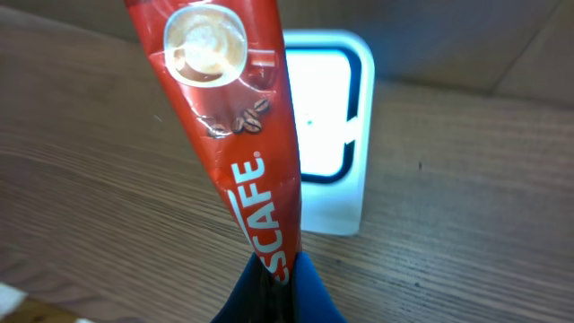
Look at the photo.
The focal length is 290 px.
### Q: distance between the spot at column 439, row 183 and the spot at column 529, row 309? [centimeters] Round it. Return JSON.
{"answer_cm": 9}

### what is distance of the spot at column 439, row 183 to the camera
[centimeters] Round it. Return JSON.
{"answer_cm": 22}

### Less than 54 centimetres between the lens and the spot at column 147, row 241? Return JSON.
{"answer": true}

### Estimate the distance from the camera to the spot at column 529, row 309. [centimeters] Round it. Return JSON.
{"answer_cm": 18}

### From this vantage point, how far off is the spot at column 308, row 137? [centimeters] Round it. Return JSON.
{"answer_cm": 18}

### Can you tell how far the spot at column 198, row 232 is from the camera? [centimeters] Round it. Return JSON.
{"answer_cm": 24}

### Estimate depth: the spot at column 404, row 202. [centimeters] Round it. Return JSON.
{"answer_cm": 22}

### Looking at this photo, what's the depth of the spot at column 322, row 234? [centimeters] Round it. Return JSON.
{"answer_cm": 22}

